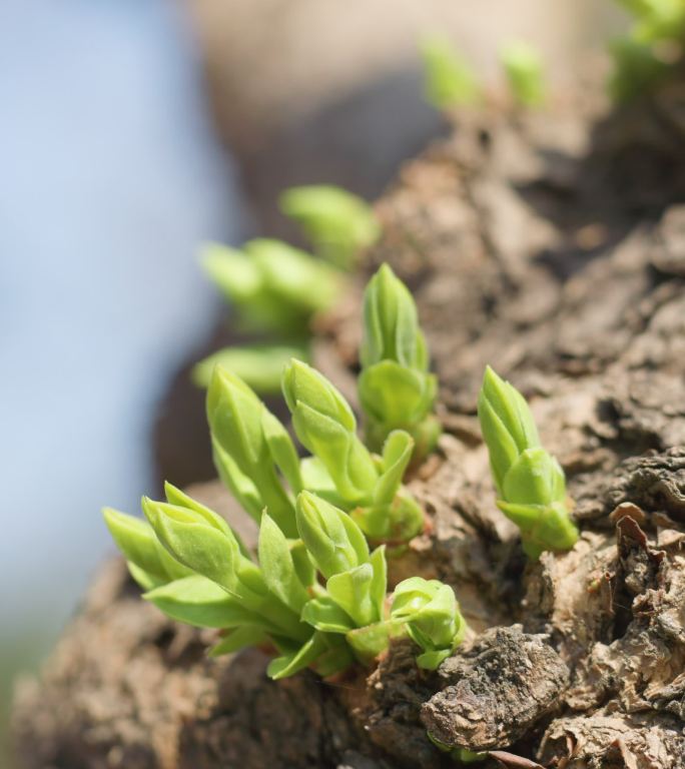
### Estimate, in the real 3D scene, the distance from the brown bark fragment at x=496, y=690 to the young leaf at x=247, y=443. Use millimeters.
35mm.

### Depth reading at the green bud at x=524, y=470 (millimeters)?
126mm.

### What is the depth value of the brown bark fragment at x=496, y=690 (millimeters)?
119mm.

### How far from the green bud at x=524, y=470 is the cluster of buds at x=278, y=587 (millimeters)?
26mm.

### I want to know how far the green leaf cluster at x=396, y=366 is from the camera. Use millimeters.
138mm.

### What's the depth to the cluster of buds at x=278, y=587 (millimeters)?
125mm.

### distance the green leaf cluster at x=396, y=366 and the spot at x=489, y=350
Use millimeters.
31mm.

